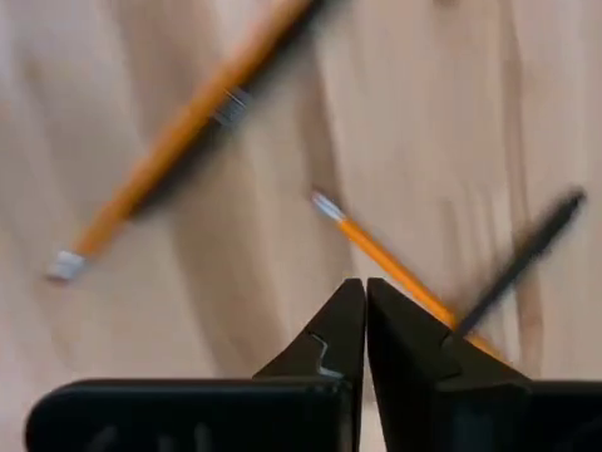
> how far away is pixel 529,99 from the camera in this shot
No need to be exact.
20 cm
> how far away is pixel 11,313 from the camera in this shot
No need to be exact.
21 cm
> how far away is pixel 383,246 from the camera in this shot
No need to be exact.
21 cm
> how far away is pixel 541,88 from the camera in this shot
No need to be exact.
19 cm
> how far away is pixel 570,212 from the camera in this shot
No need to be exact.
21 cm
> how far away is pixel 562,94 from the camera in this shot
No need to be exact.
20 cm
